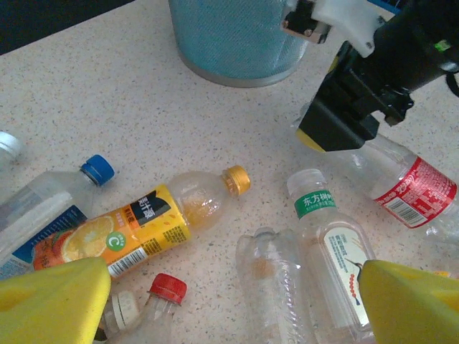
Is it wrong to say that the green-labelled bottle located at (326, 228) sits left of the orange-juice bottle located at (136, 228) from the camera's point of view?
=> Yes.
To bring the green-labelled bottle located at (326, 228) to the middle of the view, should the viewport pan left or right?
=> Right.
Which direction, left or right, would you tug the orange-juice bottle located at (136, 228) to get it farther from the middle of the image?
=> Left.
